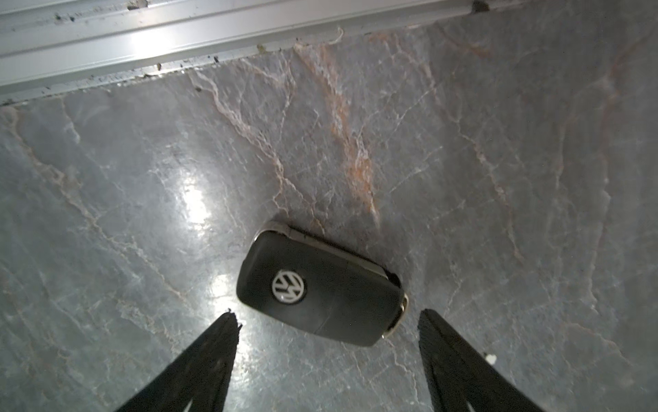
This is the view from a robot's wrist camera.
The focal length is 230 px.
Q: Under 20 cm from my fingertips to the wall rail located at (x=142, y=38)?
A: Yes
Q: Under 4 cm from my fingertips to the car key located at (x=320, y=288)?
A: Yes
